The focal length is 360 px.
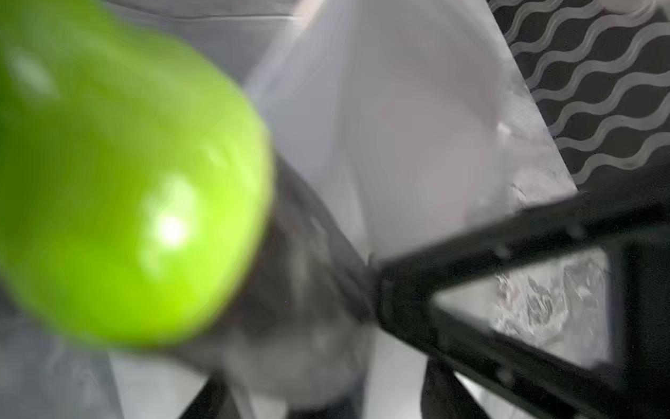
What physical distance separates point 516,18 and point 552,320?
0.428m

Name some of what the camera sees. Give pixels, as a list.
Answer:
- bright green cap [100, 208]

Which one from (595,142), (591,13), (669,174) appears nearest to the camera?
(669,174)

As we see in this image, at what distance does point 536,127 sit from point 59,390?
0.577m

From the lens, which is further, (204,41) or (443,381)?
(204,41)

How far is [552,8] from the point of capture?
0.507m

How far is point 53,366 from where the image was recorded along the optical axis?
0.207m

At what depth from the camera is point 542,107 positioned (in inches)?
22.03

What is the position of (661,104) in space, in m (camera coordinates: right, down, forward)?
(0.420, -0.128, 0.445)

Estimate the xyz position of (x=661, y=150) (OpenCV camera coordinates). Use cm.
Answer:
(43.0, -7.4, 46.2)

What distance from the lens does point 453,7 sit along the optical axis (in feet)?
1.518

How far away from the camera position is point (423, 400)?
98 mm

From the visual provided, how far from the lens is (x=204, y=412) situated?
77 millimetres

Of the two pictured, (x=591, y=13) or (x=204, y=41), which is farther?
(x=591, y=13)

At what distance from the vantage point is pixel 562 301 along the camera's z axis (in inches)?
17.49

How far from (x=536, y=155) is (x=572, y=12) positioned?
0.202 meters

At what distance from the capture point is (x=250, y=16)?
31.3 cm

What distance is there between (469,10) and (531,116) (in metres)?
0.169
